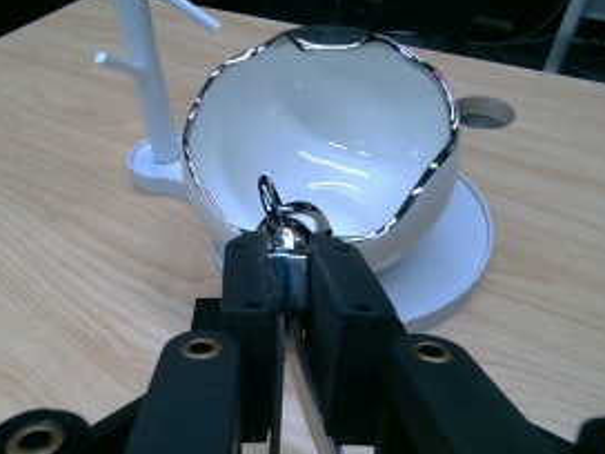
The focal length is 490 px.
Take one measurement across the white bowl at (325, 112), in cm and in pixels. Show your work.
Physical span ≈ 13.1 cm
Edge pixels: (187, 124), (458, 163)
Span in the image = √((458 - 187)² + (163 - 124)²) = 274 px
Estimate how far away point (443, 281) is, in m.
0.26
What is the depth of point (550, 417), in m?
0.22
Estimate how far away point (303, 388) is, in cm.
9.7
